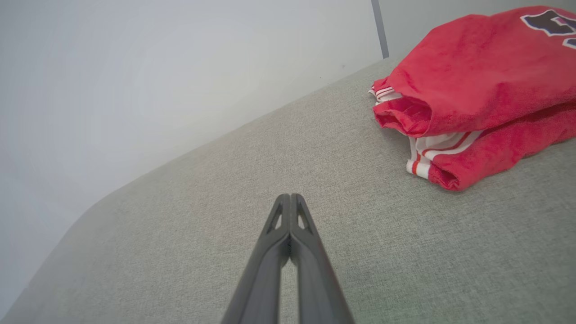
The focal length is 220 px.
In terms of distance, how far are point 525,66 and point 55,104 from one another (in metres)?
1.005

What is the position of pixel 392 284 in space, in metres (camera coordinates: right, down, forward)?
(0.069, 0.070, 0.147)

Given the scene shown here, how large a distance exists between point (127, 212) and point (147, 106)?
0.387 m

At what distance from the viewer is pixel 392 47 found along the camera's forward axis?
58.9 cm

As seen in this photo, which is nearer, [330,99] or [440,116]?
[440,116]

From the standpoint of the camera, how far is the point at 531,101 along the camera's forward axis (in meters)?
0.145

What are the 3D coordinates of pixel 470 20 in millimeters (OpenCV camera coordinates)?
(180, -156, 210)

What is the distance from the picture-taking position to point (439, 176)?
16.7 centimetres

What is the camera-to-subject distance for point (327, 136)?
27.4 centimetres

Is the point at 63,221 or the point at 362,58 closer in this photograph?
the point at 362,58

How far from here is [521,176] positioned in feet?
0.497

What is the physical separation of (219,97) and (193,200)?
42.0 cm

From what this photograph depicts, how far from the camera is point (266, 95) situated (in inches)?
25.00

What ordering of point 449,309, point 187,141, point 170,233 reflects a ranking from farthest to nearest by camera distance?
point 187,141, point 170,233, point 449,309

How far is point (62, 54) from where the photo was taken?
1.785ft

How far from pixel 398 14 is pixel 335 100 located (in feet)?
1.361

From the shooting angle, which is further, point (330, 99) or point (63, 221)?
point (63, 221)

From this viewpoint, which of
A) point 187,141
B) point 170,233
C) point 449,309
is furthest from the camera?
point 187,141

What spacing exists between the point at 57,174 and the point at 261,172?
98.2cm

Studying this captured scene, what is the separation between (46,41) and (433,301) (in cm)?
90.5

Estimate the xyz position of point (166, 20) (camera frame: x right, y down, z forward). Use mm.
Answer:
(-288, -371, 511)

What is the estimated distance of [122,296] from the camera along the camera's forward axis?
25.3 cm

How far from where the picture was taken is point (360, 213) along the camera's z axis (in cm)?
18.7
